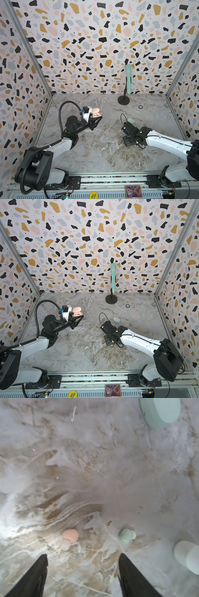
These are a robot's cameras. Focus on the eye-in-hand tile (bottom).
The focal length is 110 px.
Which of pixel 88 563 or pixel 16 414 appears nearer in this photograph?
pixel 16 414

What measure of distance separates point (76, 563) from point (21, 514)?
0.099 metres

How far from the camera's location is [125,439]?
165 millimetres

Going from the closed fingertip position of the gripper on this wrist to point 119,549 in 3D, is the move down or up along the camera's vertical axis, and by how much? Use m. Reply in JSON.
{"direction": "down", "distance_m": 0.027}

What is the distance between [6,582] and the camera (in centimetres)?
12.5

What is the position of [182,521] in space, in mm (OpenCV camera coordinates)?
(148, 40, 226)

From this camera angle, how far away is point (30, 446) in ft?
0.392

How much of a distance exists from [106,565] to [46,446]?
18.1 centimetres

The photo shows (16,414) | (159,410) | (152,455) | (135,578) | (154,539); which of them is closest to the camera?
(135,578)

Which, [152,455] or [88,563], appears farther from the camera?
[152,455]

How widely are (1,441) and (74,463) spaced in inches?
3.30

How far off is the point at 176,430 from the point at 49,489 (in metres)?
0.216

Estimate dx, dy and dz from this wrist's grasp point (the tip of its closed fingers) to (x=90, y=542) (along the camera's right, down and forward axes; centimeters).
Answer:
(0.1, 1.2, 6.9)

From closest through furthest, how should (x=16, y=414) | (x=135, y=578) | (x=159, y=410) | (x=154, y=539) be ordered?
1. (x=135, y=578)
2. (x=16, y=414)
3. (x=159, y=410)
4. (x=154, y=539)

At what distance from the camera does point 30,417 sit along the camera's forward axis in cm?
11.7

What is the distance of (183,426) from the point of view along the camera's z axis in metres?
0.203

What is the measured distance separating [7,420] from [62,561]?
176 mm

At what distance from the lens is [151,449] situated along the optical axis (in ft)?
0.603

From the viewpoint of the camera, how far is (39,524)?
0.133 m

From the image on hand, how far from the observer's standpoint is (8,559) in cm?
12.3

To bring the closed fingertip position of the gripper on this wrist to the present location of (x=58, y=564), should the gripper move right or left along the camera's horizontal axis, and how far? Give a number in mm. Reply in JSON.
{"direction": "left", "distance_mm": 42}

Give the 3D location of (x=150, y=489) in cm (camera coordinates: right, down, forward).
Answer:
(7.8, -1.3, 19.1)

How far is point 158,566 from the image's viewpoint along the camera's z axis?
21.8 centimetres

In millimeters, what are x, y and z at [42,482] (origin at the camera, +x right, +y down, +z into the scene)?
(-71, -17, 129)

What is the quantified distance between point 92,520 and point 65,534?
0.043 metres

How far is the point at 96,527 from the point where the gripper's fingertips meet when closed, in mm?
71
